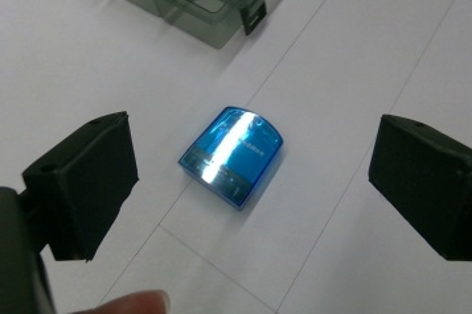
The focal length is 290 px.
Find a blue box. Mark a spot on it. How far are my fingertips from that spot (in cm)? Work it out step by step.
Where the fingertips would meet: pixel (246, 143), depth: about 10.8 cm
Blue box: pixel (232, 155), depth: about 18.8 cm
Forward = object depth - fingertip depth = 18.8 - 10.8 = 8.0 cm
Right of the fingertips: about -0.6 cm
Down from the fingertips: about 0.4 cm
Distance = sqrt(forward^2 + right^2 + down^2) = sqrt(8.0^2 + (-0.6)^2 + 0.4^2) = 8.0 cm
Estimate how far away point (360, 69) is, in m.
0.228
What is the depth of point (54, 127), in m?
0.224
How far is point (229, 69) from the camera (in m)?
0.233
